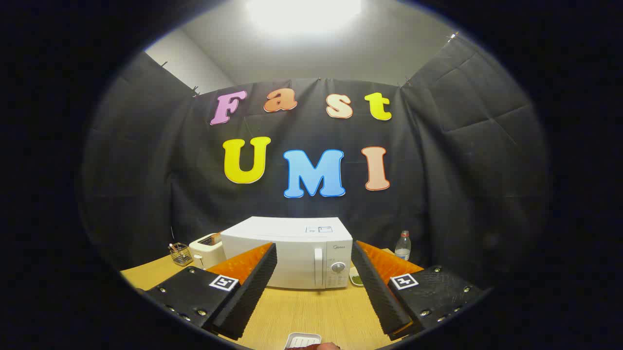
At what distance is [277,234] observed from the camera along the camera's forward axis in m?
0.427

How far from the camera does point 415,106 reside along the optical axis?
813 millimetres

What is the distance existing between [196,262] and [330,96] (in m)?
1.242

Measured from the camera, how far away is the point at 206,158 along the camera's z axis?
84.5 cm

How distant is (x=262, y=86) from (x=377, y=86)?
85.7cm

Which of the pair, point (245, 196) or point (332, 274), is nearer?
point (332, 274)

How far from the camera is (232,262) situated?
0.096 meters

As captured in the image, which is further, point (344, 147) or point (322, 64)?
point (322, 64)

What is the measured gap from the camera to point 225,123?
88.6 centimetres

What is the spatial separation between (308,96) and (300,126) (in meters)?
0.282

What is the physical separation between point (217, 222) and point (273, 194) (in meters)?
0.423

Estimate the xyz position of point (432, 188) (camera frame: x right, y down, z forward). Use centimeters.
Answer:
(66.5, 4.5, 73.2)

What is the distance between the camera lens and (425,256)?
28.33 inches

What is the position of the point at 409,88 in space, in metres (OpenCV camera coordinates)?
(0.698, -0.800, 0.835)

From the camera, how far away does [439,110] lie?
2.097 ft

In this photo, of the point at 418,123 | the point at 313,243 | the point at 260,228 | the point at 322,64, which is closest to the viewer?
the point at 313,243

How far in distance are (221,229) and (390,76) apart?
1.893 meters

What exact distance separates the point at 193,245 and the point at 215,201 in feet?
1.548

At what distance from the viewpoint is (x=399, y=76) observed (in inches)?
38.64

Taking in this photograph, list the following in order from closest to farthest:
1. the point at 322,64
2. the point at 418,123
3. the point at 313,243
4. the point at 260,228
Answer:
the point at 313,243 → the point at 260,228 → the point at 418,123 → the point at 322,64

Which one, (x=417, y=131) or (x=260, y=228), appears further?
(x=417, y=131)

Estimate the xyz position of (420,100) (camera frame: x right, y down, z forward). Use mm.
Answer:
(707, -629, 766)

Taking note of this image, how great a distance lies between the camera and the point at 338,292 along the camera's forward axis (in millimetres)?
400
